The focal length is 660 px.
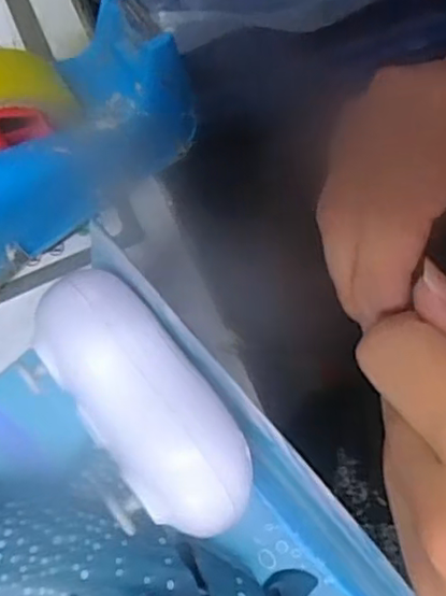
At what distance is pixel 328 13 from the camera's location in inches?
24.51

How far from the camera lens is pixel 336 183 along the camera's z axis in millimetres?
206

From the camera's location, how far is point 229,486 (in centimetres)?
23.7

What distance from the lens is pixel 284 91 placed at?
0.794m

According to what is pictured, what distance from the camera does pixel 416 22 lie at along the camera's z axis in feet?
2.548

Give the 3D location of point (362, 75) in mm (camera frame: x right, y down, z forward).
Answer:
(177, -284, 800)

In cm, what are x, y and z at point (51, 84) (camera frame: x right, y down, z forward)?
(-8.0, -10.0, 29.0)

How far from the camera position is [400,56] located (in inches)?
31.04

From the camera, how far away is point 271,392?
0.596 m

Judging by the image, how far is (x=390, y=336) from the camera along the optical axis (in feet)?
0.575

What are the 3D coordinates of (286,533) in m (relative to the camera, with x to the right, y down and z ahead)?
(0.028, 0.101, 0.313)

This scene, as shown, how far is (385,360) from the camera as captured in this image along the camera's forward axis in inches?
6.90
